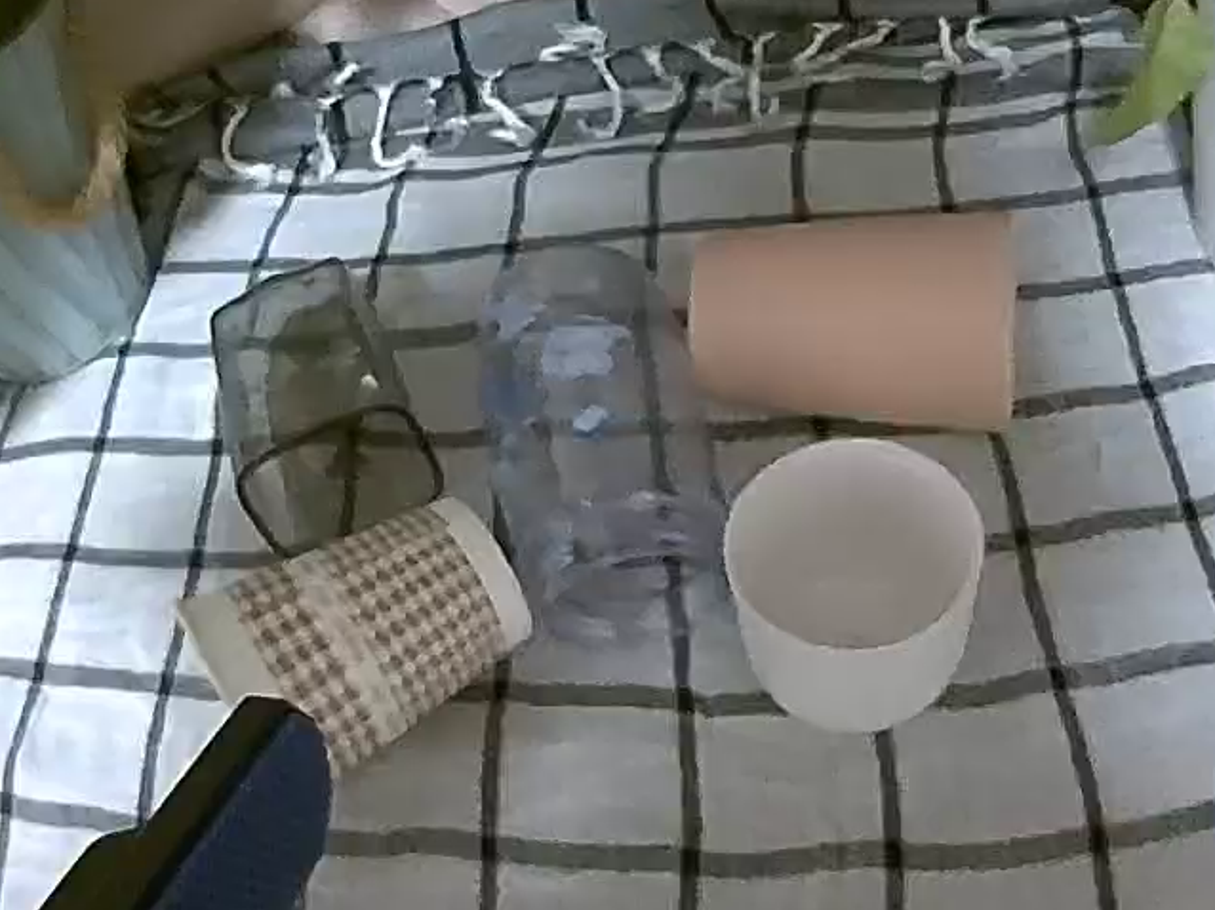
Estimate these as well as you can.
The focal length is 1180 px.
With an aperture of 3 cm, is the gripper wide enough for the white cup at (857, 577)?
1) No
2) Yes
1
Should the tan cup at (857, 320) go down or up in the frame in order to reach the white cup at (857, 577)?
1) down
2) up
1
Across the image, toward the tan cup at (857, 320), which way does the sunflower vase need to go? Left or right?
1) left
2) right
2
Pretend the robot grabs the houndstooth paper cup at (358, 619) and brings it to the white cup at (857, 577). Does the gripper carry it left or right in the frame?
1) right
2) left
1
From the houndstooth paper cup at (358, 619), which vertical direction in the image leads to the sunflower vase? Choose up or down.
1) down
2) up
2
